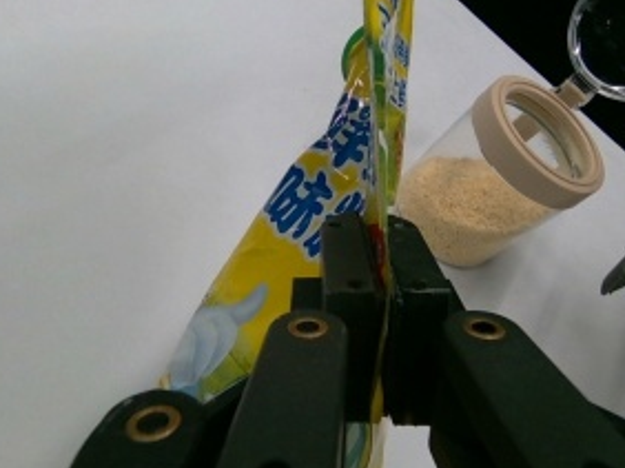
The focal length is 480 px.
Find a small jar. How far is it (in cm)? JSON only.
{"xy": [510, 167], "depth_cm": 24.0}
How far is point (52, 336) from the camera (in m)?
0.190
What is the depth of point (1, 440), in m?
0.167
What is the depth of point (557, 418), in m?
0.055
